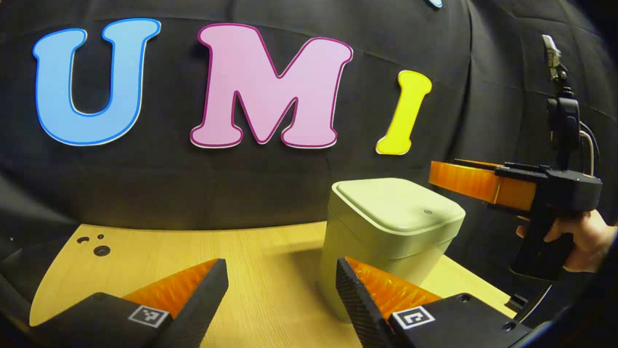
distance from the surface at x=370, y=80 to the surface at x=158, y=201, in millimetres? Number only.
663
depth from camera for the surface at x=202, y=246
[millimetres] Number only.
558
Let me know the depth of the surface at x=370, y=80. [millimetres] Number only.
563
